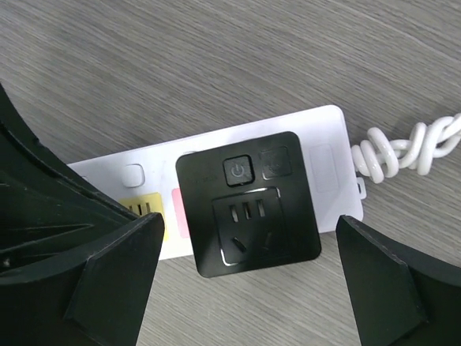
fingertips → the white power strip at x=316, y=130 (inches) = 3
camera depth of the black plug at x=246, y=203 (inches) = 5
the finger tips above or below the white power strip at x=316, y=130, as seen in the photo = below
